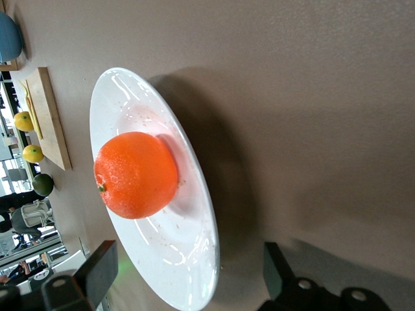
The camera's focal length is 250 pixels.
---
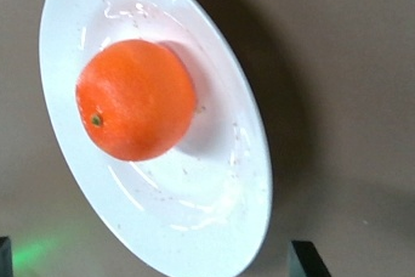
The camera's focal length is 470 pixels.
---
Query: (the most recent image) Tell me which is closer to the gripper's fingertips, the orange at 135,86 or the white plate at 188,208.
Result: The orange.
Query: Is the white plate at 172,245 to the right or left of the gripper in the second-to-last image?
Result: Left.
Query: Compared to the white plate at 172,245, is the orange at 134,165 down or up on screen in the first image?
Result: Up.
